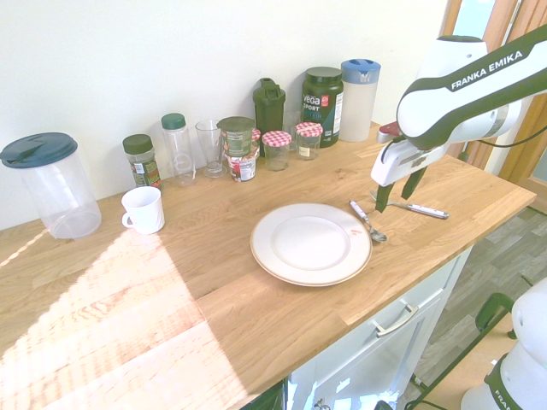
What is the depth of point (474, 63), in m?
0.397
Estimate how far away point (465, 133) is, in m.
0.470
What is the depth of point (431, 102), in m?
0.446
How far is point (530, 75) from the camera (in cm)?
34.8
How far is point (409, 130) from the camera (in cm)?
48.3
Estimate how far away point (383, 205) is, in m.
0.706
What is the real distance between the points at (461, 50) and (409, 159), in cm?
20.0
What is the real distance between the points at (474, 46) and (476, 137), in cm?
13.6
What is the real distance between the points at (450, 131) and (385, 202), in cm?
26.8
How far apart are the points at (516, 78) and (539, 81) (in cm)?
2.2
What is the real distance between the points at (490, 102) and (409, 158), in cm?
25.2
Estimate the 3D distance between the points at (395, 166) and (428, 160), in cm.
11.3
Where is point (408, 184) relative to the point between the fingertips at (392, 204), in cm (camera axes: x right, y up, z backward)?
3.3, 4.4, 0.4
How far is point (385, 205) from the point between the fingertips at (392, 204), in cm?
5.7
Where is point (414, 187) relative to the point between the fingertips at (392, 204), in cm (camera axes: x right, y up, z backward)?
4.5, 3.8, 1.2
